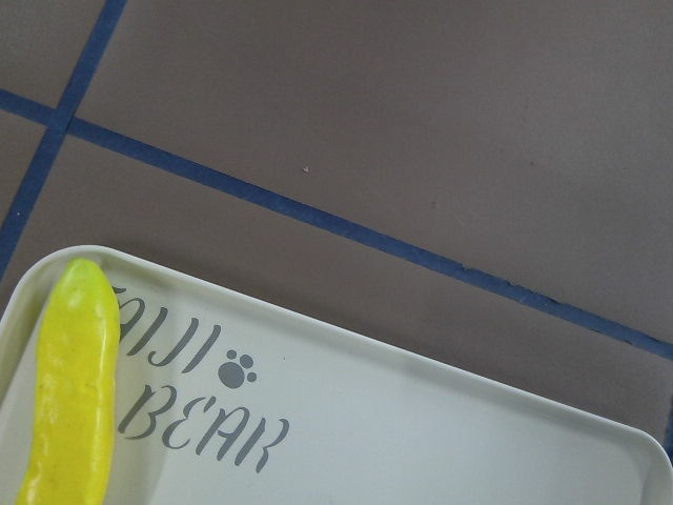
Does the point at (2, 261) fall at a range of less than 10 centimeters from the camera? Nope.
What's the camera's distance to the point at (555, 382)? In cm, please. 29.5 centimeters.
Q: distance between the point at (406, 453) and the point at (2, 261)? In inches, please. 9.2 inches.
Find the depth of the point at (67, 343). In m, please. 0.215 meters.
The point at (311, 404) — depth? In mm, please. 263 millimeters.
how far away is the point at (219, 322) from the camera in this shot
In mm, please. 258 millimeters.
